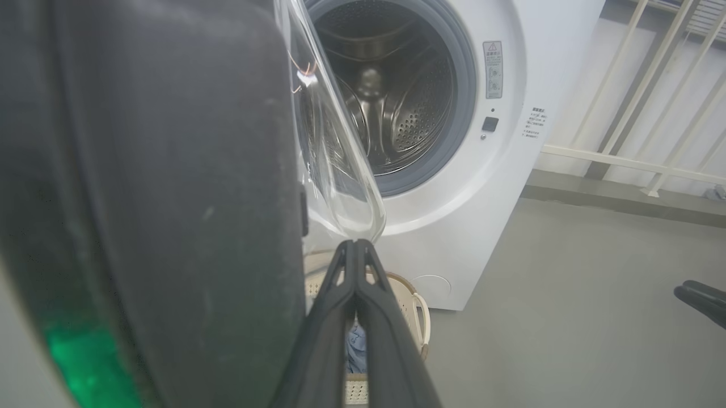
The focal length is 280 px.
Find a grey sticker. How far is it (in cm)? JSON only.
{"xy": [492, 46], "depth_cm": 39.5}
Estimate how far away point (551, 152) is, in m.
1.349
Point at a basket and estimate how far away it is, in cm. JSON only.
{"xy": [409, 299], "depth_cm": 55.2}
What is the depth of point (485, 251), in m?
0.566
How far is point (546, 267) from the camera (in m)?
0.885
